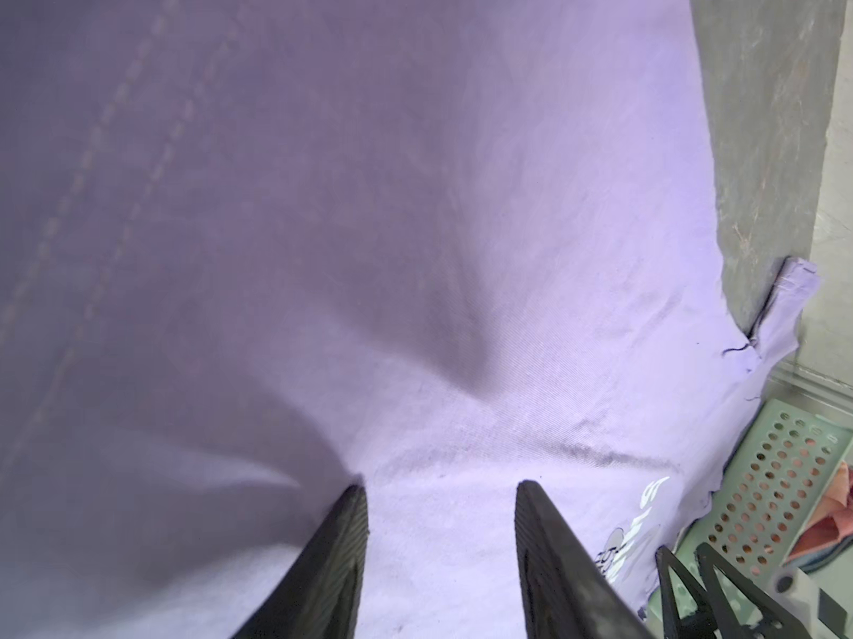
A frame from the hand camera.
Q: What's the planar correction from the current tool axis to the purple cloth located at (322, 243)? Use centimetres. A rough figure will do. Say it as you would aloud.
A: Two centimetres left and seven centimetres up.
